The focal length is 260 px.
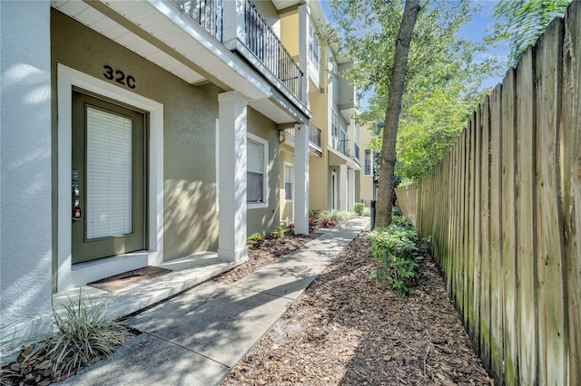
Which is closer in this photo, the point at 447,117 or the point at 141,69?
the point at 141,69

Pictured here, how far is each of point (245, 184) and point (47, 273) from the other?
3.19m

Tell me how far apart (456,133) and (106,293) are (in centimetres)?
650

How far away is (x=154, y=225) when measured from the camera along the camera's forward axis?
440 centimetres

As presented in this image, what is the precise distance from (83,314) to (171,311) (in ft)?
2.85

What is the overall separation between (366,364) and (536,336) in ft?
4.27

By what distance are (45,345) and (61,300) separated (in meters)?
0.98

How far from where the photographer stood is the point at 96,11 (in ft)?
10.4

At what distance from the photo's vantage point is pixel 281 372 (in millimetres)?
2133

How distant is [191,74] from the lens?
477 cm

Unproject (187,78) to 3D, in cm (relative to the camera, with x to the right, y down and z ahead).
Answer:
(-192, -214, 489)

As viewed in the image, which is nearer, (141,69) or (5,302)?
(5,302)

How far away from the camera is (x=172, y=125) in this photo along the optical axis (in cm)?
467

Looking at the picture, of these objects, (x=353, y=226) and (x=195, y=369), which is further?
(x=353, y=226)

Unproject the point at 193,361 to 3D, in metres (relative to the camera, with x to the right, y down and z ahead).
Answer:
(-0.82, 1.44, 2.23)

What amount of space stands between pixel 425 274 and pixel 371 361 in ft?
6.59

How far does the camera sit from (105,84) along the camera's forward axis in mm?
3686

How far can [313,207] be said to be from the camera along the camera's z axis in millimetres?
12703

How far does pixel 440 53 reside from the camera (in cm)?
693

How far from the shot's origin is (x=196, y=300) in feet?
11.1

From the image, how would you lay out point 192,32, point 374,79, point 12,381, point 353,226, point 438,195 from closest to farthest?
1. point 12,381
2. point 192,32
3. point 438,195
4. point 374,79
5. point 353,226

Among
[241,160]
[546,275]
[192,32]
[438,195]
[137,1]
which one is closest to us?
[546,275]

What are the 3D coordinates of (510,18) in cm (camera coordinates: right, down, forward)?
(238, -189, 283)
